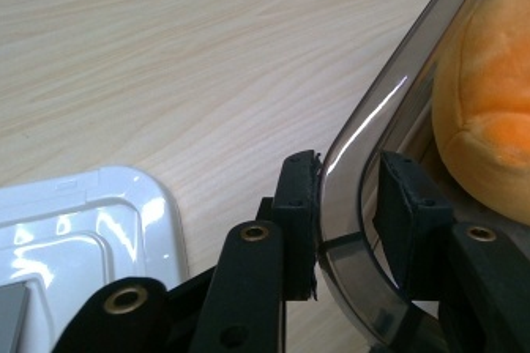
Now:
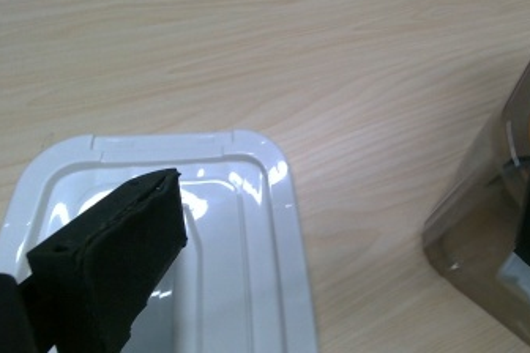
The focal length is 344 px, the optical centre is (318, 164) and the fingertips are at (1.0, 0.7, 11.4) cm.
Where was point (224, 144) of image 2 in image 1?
[89, 187]
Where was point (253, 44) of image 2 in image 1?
[134, 52]
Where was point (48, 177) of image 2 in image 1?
out of view
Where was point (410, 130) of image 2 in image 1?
[328, 130]
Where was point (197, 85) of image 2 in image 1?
[64, 114]
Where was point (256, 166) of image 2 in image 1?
[130, 208]
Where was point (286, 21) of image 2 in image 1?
[176, 15]
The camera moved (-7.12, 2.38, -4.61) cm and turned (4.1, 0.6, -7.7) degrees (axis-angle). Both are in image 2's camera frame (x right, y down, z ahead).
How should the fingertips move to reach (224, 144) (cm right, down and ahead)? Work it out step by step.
In image 1: (89, 187)
Lens distortion: small
Corrected for the turn = (89, 187) rotated by (-4.1, -0.6, 7.7) degrees = (80, 180)
Parallax in x = 80 − 224 = -144 px
Pixels from centre = 80 − 318 = -238 px
Depth = (focal length × move right − pixels from centre × move ahead) / parallax = (344 × (-7.12) − (-238) × (-4.61)) / (-144) = (-2449.28 − 1097.18) / (-144) = -3546.46 / (-144) = 24.6 cm
Right of the camera = (x − centre x) × depth / focal length = (224 − 318) × 24.6 / 344 = -6.7 cm
Down from the camera = (y − centre y) × depth / focal length = (144 − 164) × 24.6 / 344 = -1.4 cm
Offset = (right, down, depth) − fingertips = (-6.7, -1.4, 24.6) − (1.0, 0.7, 11.4) = (-7.7, -2.1, 13.2) cm
Would closing now pinch that exact spot? no
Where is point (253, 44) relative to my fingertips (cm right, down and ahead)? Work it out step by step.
In image 1: (134, 52)
Lens distortion: small
Corrected for the turn = (134, 52) rotated by (-4.1, -0.6, 7.7) degrees = (148, 55)
Parallax in x = 148 − 253 = -105 px
Pixels from centre = 148 − 318 = -170 px
Depth = (focal length × move right − pixels from centre × move ahead) / parallax = (344 × (-7.12) − (-170) × (-4.61)) / (-105) = (-2449.28 − 783.7) / (-105) = -3232.98 / (-105) = 30.8 cm
Right of the camera = (x − centre x) × depth / focal length = (253 − 318) × 30.8 / 344 = -5.8 cm
Down from the camera = (y − centre y) × depth / focal length = (44 − 164) × 30.8 / 344 = -10.7 cm
Offset = (right, down, depth) − fingertips = (-5.8, -10.7, 30.8) − (1.0, 0.7, 11.4) = (-6.8, -11.4, 19.4) cm
Would closing now pinch that exact spot? no
